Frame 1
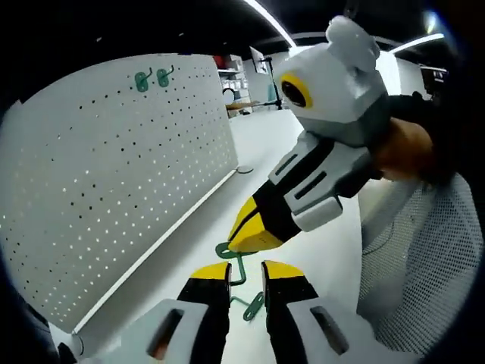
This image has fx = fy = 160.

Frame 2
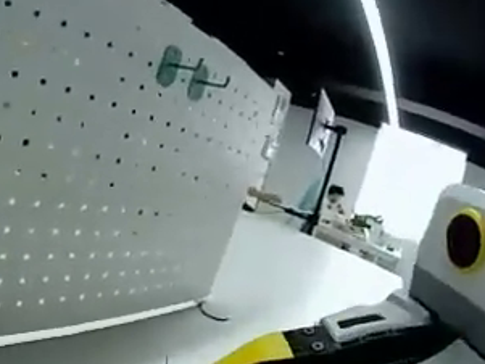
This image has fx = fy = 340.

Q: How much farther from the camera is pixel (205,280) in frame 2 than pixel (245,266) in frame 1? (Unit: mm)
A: 310 millimetres
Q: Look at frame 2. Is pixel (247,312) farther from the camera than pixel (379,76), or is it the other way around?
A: Pixel (379,76)
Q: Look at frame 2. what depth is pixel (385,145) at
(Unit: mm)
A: Roughly 5412 millimetres
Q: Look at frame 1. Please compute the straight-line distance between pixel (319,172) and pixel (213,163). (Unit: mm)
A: Roughly 358 millimetres
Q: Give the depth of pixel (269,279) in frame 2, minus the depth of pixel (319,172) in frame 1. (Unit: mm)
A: 746 millimetres
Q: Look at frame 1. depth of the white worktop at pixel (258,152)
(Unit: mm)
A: Roughly 632 millimetres
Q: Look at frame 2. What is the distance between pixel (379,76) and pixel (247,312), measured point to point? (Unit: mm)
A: Roughly 4655 millimetres
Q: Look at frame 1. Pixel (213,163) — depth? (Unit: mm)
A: Roughly 425 millimetres
